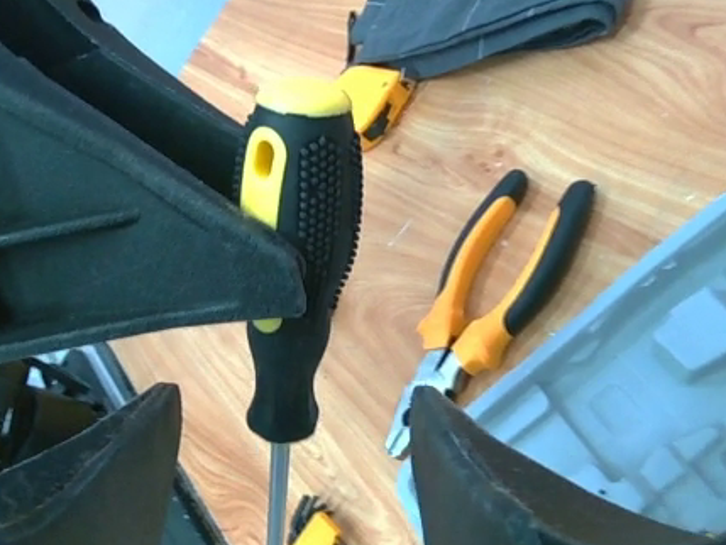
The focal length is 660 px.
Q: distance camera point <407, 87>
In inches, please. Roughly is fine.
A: Approximately 17 in.
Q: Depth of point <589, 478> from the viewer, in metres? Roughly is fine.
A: Approximately 0.26 m.
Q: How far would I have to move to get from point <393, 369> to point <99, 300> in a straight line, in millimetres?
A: Approximately 248 mm.
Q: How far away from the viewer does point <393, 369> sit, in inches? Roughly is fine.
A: Approximately 14 in.
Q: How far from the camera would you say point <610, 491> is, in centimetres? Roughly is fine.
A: Approximately 25 cm.
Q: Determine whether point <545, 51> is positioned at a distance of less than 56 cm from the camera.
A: Yes.
